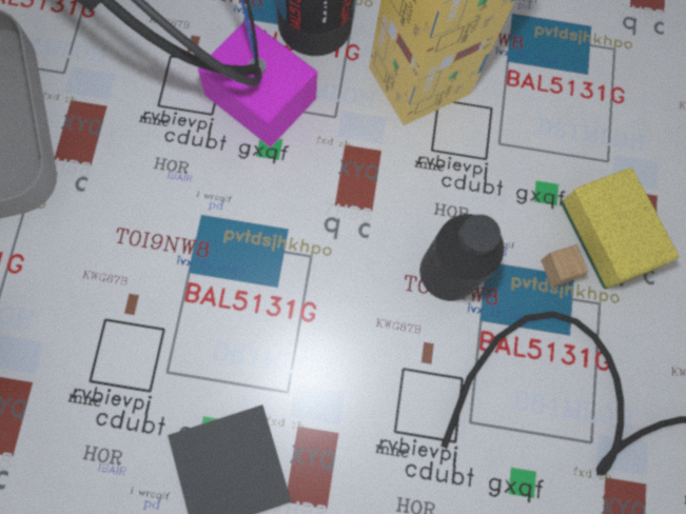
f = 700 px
estimated depth of the surface at x=239, y=404: 60.5 centimetres
the cube at x=564, y=265 depth (from camera): 62.9 centimetres
depth at the sponge at x=619, y=228: 62.9 centimetres
depth to the surface at x=157, y=499: 58.0 centimetres
depth of the surface at x=468, y=13: 53.7 centimetres
